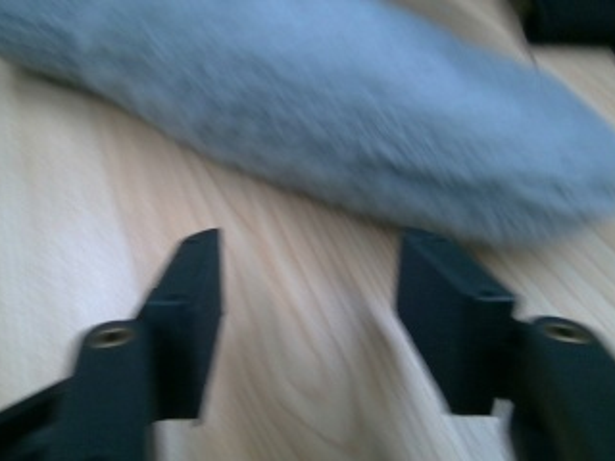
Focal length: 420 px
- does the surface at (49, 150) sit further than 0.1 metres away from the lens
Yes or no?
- Yes.
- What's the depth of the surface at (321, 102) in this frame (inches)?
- 4.3 inches.
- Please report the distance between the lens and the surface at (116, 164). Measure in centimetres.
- 14.1 centimetres.
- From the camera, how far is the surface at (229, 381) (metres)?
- 0.106 metres.
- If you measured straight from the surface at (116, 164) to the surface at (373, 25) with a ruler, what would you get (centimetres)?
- 9.4 centimetres.
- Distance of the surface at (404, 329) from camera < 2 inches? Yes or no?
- No.
